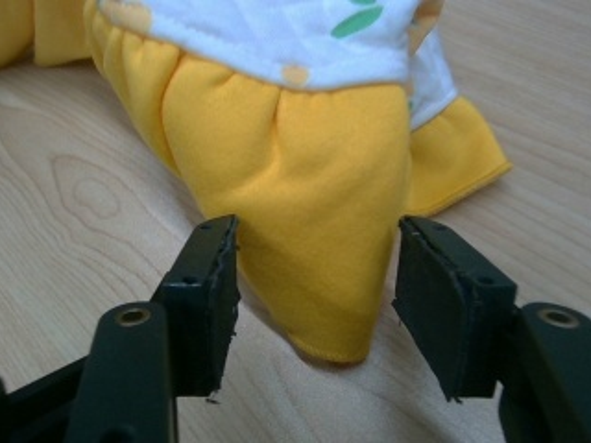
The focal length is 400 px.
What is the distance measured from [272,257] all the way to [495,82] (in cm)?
13.3

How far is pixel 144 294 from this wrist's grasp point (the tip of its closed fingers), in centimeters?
6.0

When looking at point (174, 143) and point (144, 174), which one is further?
point (144, 174)

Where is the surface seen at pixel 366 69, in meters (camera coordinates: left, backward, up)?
(-0.017, -0.094, 0.036)

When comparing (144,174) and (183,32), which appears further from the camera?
(144,174)

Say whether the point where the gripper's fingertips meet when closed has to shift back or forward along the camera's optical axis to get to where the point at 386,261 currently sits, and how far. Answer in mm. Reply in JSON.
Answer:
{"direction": "back", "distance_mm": 19}

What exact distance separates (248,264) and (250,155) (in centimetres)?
2.6

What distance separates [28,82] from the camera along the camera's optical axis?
0.191m

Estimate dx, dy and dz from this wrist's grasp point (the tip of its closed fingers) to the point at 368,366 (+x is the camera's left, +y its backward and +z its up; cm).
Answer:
(-1.5, -0.1, -3.4)

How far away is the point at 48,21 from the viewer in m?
0.172

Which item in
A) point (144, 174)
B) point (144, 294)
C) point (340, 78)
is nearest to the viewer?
point (340, 78)

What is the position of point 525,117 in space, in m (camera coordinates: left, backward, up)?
(-0.089, -0.157, 0.040)

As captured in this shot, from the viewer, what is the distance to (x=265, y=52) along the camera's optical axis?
0.093m

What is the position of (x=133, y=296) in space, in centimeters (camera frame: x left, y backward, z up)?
(5.3, -12.9, -2.4)

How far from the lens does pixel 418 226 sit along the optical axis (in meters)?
0.090

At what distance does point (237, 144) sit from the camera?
91 millimetres

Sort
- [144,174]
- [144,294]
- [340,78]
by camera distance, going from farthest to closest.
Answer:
[144,174] > [144,294] > [340,78]

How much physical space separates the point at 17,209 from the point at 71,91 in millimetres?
66

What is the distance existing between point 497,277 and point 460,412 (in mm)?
55

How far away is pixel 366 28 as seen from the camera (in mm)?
109

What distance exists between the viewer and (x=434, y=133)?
145 mm

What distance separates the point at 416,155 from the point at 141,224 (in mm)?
102

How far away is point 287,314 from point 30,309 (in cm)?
9.2

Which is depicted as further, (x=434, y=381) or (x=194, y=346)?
(x=434, y=381)

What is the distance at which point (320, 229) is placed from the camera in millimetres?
89

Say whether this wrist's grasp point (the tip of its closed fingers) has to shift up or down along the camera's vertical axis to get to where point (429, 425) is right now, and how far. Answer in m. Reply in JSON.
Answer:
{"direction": "down", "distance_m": 0.047}

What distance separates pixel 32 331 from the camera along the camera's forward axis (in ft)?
0.411
